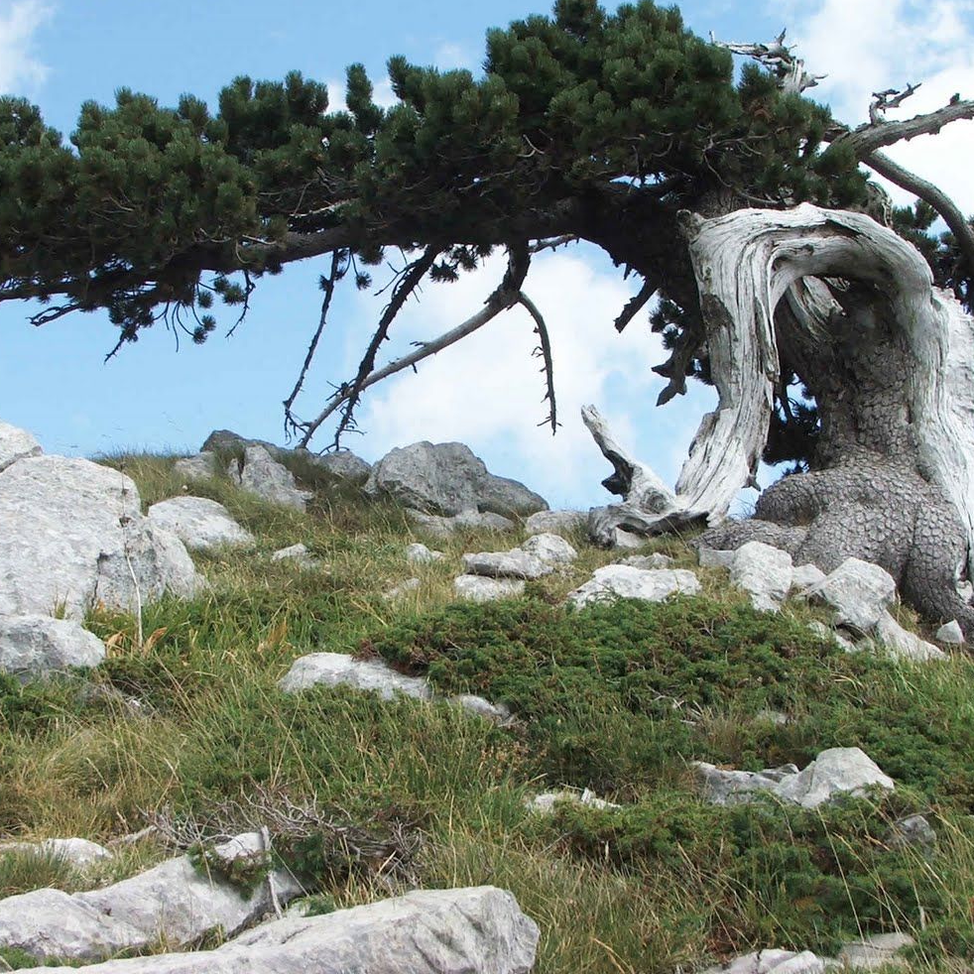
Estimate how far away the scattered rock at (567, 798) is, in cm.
598.8
